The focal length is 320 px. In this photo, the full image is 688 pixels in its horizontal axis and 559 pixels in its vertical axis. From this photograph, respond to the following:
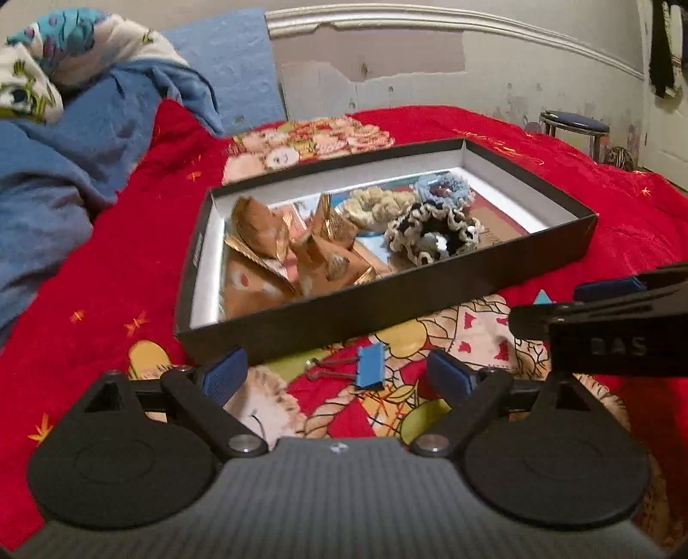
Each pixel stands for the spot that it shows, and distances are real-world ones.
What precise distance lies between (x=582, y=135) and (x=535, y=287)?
184.0 centimetres

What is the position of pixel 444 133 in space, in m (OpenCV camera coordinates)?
(0.185, -0.249, 0.507)

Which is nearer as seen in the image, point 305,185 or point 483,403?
point 483,403

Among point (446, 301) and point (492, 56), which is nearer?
point (446, 301)

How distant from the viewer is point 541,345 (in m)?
0.163

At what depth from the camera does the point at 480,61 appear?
3.182ft

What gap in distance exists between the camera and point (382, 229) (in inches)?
10.57

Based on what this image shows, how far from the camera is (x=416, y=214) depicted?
0.198 meters

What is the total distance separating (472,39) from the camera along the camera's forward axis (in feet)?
2.981

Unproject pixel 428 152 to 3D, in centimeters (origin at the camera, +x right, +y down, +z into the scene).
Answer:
(10.7, -14.7, 35.7)

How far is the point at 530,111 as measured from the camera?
3.792 ft

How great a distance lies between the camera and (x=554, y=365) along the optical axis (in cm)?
9.5

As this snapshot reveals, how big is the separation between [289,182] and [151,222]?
0.198m

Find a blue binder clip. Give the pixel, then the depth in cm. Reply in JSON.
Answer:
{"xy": [370, 366], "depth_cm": 16.5}

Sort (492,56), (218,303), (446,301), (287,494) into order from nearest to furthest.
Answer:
(287,494) < (446,301) < (218,303) < (492,56)

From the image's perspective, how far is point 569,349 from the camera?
0.090 meters

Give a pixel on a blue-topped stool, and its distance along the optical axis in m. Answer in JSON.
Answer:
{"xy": [574, 125], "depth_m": 0.804}

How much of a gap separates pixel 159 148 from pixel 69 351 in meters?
0.474

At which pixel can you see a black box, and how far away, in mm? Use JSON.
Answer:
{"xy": [387, 310], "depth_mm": 181}

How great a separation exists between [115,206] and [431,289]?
0.512 m
